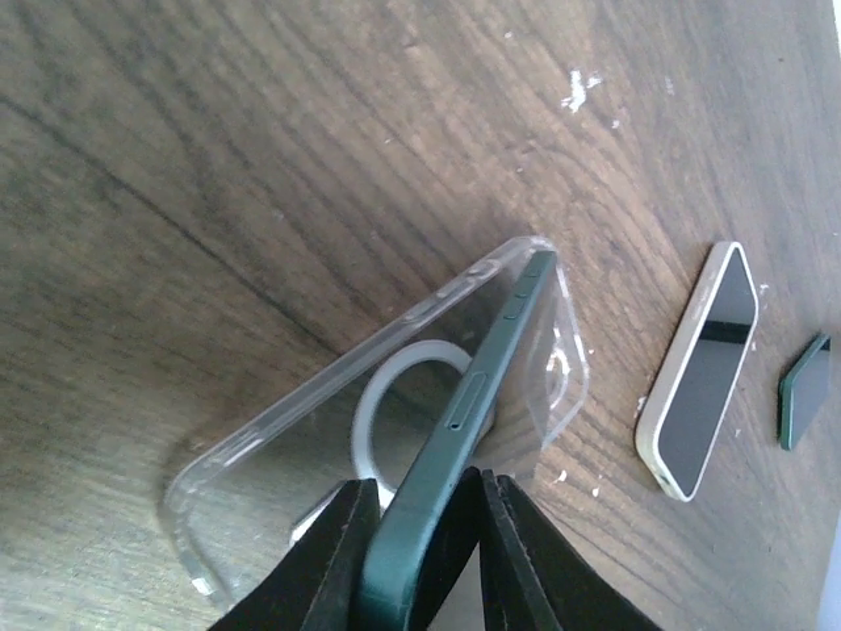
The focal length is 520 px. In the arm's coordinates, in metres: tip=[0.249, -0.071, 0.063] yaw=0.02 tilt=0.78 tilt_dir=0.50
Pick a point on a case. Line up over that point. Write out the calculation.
Case: pixel (241, 502)
Where the gripper would land: (429, 507)
Error right in the picture ~ -0.013 m
Error up in the picture ~ -0.015 m
Picture right, in the arm's axes = (cos(yaw), sin(yaw)) = (cos(0.02), sin(0.02)) = (1.000, 0.020)
Picture up, in the arm's axes = (-sin(yaw), cos(yaw)) = (-0.020, 1.000)
Move = error right * picture right + error up * picture up = -0.013 * (1.000, 0.020) + (-0.015) * (-0.020, 1.000) = (-0.013, -0.015) m
Target = tip + move = (0.249, -0.071) + (-0.013, -0.015) = (0.236, -0.086) m
Length of the move = sqrt((-0.013)**2 + (-0.015)**2) = 0.01985 m
Lined up before moving (within 0.02 m)? 0.01985 < 0.02, so yes
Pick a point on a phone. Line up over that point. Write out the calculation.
Phone: pixel (690, 395)
Where the gripper would land: (429, 507)
Error right in the picture ~ 0.234 m
Error up in the picture ~ -0.028 m (as if seen from straight overhead; perspective puts the point's pixel above the landing spot)
Picture right, in the arm's axes = (cos(yaw), sin(yaw)) = (cos(0.02), sin(0.02)) = (1.000, 0.020)
Picture up, in the arm's axes = (-sin(yaw), cos(yaw)) = (-0.020, 1.000)
Move = error right * picture right + error up * picture up = 0.234 * (1.000, 0.020) + (-0.028) * (-0.020, 1.000) = (0.235, -0.023) m
Target = tip + move = (0.249, -0.071) + (0.235, -0.023) = (0.484, -0.094) m
Length of the move = sqrt(0.235**2 + (-0.023)**2) = 0.236 m
Lined up before moving (within 0.02 m)? 0.236 >= 0.02, so no
